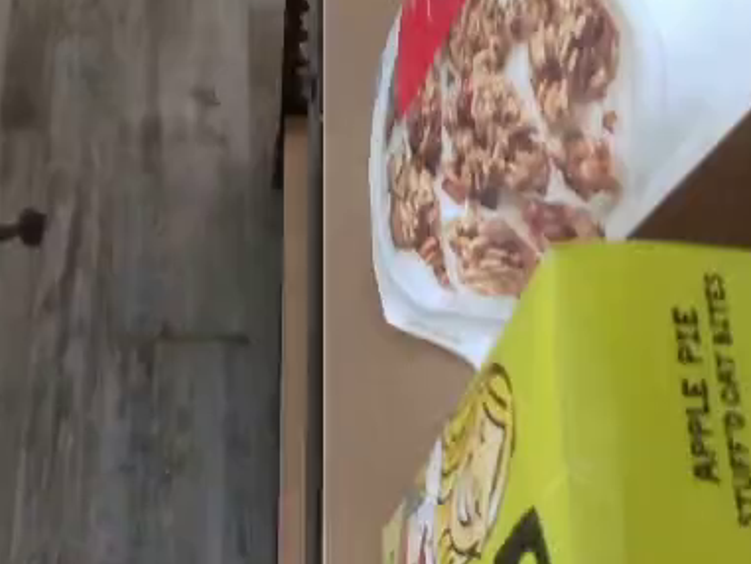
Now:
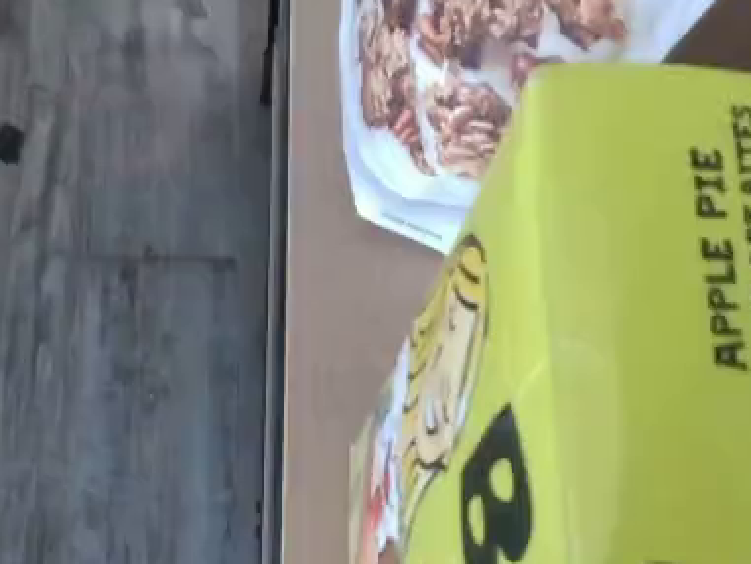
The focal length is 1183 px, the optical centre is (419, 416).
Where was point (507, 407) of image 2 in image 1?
[532, 510]
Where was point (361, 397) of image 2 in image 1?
[392, 484]
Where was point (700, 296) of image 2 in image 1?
[682, 425]
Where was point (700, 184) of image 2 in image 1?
[681, 336]
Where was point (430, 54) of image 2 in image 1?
[452, 194]
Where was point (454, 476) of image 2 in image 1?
[486, 562]
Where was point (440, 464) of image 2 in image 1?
[474, 551]
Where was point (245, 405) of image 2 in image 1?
[258, 476]
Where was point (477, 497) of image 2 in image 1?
out of view
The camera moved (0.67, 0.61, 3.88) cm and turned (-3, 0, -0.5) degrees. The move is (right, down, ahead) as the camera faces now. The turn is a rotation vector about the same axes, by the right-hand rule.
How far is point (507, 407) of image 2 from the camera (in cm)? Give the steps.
Same point in image 1: (532, 510)
Lens distortion: small
With the camera's turn undone = (532, 510) rotated by (3, 0, 0.5) degrees = (531, 449)
Disparity in y = 449 - 407 = 42 px
Pixels from centre = 449 - 416 = 33 px
Depth = (focal length * move down - pixels from centre * move ahead) / disparity = (1183 * 0.61 - 33 * 3.88) / 42 = (721.63 - 128.04) / 42 = 593.59 / 42 = 14.1 cm
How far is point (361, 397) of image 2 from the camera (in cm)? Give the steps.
Same point in image 1: (392, 484)
Lens distortion: small
With the camera's turn undone = (392, 484) rotated by (3, 0, 0.5) degrees = (392, 422)
Disparity in x = 392 - 361 = 31 px
Pixels from centre = 392 - 419 = -27 px
Depth = (focal length * move right - pixels from centre * move ahead) / disparity = (1183 * 0.67 - (-27) * 3.88) / 31 = (792.61 - (-104.76)) / 31 = 897.37 / 31 = 28.9 cm
